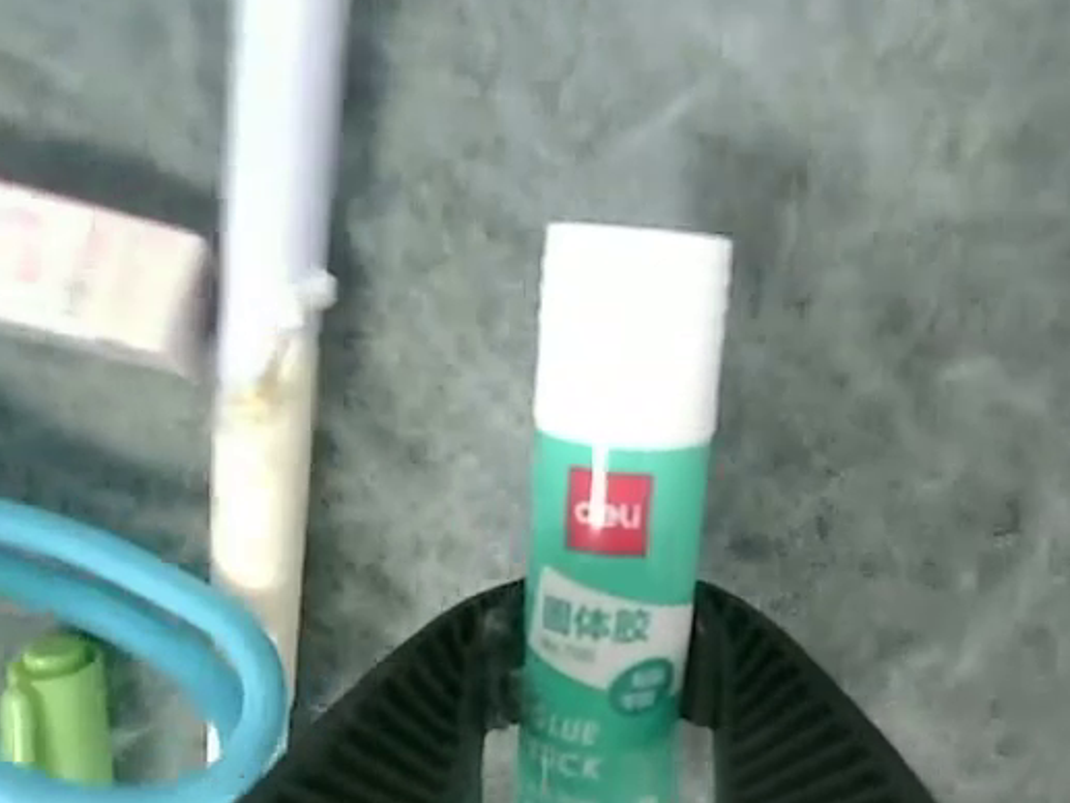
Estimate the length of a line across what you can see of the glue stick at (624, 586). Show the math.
True size ≈ 2.2 cm
Edge pixels: (525, 578), (694, 593)
Apparent size = √((694 − 525)² + (593 − 578)²) = 170 px
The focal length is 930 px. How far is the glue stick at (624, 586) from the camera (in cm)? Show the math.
Depth = focal length × true size ÷ apparent size = 930 × 2.2 ÷ 170 = 12.0 cm
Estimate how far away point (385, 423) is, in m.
0.141
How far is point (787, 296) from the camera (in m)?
0.141
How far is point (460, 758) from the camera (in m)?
0.099
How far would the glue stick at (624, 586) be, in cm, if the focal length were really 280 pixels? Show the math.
Depth = focal length × true size ÷ apparent size = 280 × 2.2 ÷ 170 = 3.6 cm
